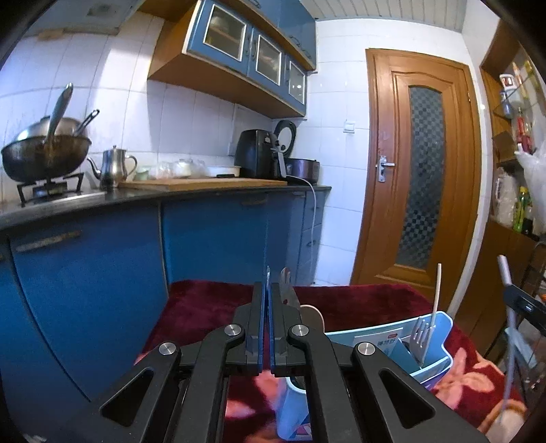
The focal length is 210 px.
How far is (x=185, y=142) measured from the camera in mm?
977

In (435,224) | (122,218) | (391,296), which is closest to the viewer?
(122,218)

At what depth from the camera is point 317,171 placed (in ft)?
4.47

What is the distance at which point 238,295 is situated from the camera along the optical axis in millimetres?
405

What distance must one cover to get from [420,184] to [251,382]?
143.3 centimetres

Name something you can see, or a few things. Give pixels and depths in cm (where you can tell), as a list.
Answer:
- wok (44, 153)
- light-blue utensil box (440, 344)
- white-handled fork (421, 336)
- red floral cloth (205, 307): 35.4 cm
- wooden door (420, 177): 107.8 cm
- wooden spoon (314, 315)

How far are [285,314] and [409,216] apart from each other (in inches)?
56.19

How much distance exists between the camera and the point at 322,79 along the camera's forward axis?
4.142ft

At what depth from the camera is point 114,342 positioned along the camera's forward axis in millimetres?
362

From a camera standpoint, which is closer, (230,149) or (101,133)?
(101,133)

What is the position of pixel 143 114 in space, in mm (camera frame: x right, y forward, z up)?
(-573, 727, 545)

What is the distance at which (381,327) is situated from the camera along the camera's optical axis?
6.45 inches

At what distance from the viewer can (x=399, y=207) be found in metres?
1.19

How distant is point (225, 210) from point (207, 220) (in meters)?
0.08

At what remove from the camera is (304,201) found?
1154mm

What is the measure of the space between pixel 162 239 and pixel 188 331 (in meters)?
0.27

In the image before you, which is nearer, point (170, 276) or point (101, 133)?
point (170, 276)

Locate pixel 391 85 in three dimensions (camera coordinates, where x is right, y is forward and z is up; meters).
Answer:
(0.853, 0.999, 1.021)
